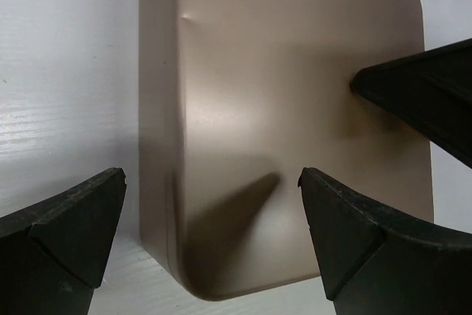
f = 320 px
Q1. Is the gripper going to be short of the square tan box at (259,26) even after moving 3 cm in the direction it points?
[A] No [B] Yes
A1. B

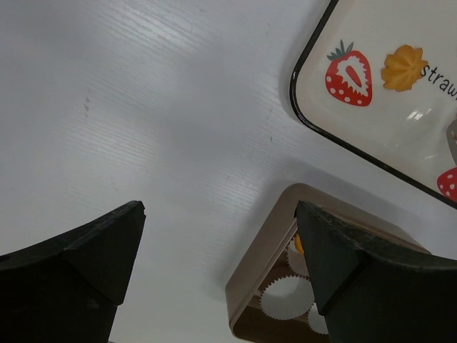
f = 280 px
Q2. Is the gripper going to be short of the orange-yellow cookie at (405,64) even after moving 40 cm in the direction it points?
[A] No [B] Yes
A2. A

